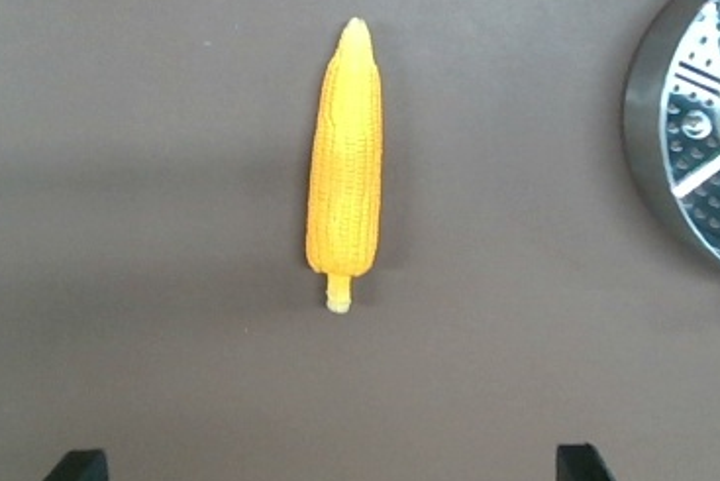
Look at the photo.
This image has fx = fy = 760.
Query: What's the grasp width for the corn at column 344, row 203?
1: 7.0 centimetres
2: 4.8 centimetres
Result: 2
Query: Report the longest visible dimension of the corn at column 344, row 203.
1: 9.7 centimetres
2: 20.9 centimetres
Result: 2
